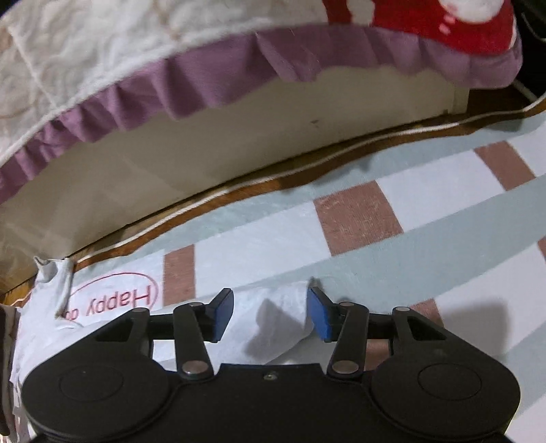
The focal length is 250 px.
Q1. Which has the larger distance to the camera, point (253, 136) or point (347, 281)?
A1. point (253, 136)

Q2. Which has the larger distance to the camera, point (360, 153) or point (120, 88)?
A2. point (360, 153)

Q3. Which has the larger distance to the camera, point (449, 379) or point (381, 206)?
A3. point (381, 206)

Q4. Quick one: depth of point (185, 350)?
A4. 6.5cm

